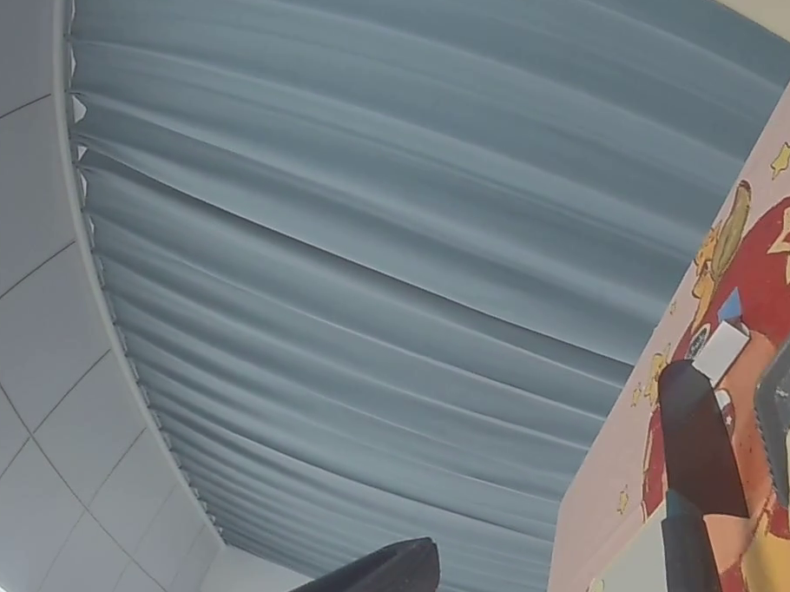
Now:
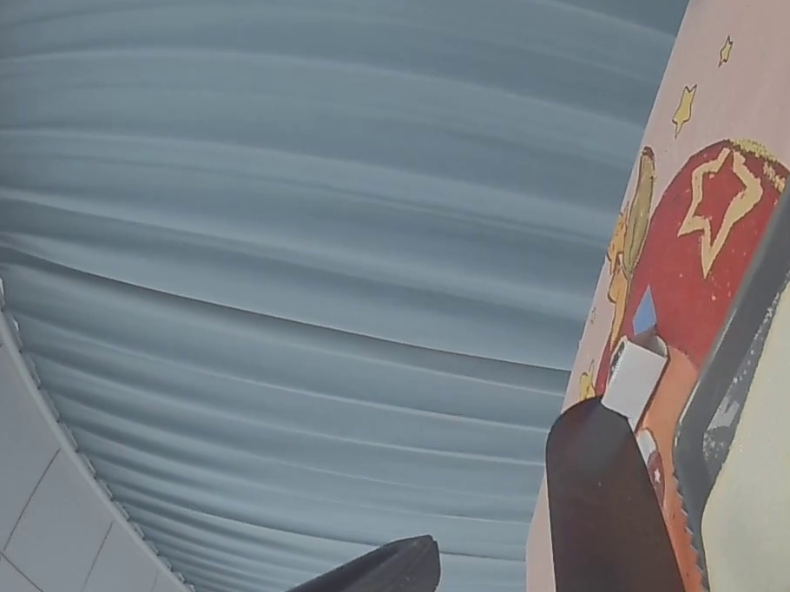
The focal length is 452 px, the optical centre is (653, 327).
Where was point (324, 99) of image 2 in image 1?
[447, 81]
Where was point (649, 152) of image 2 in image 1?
[746, 185]
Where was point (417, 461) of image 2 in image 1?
[460, 421]
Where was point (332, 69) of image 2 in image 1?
[459, 56]
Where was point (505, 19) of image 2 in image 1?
[621, 40]
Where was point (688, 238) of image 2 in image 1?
[777, 256]
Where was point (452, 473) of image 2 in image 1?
[490, 439]
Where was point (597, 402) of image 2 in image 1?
[688, 363]
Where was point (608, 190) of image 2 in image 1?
[686, 204]
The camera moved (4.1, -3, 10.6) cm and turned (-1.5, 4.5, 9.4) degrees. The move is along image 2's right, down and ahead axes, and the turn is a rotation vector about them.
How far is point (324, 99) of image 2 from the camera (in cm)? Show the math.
In image 1: (447, 81)
Lens distortion: too large to triangulate
Depth ≈ 70.2 cm
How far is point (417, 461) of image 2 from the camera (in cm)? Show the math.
In image 1: (460, 421)
Lens distortion: too large to triangulate
Depth ≈ 135.0 cm
